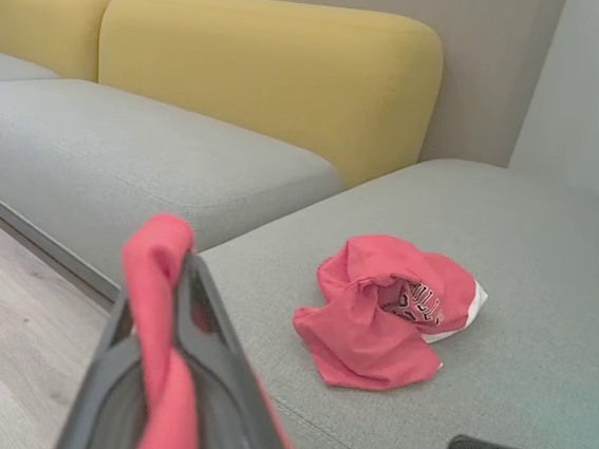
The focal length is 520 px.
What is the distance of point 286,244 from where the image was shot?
760mm

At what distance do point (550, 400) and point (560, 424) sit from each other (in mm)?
29

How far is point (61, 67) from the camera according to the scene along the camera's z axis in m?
1.89

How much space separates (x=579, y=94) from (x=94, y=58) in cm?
154.8

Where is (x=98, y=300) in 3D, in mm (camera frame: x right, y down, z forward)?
(-458, 178, 1134)

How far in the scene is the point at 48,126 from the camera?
3.792ft

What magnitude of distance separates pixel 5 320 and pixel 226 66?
3.021 feet

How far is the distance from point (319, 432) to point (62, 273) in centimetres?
93.5

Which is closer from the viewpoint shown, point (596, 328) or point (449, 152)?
point (596, 328)

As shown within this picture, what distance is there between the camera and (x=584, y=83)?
1485mm

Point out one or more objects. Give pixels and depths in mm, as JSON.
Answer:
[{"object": "grey cushion", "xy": [545, 264], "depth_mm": 862}]

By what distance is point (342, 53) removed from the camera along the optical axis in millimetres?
1284

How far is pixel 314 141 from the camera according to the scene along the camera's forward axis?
1370 mm

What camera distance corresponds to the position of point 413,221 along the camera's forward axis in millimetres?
926

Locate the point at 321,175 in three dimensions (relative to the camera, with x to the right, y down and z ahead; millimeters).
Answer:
(47, -114, 1241)

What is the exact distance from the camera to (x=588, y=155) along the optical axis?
4.976 feet

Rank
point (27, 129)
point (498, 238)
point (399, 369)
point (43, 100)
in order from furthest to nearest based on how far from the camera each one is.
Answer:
point (43, 100), point (27, 129), point (498, 238), point (399, 369)

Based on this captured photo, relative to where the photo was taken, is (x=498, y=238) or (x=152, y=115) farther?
(x=152, y=115)
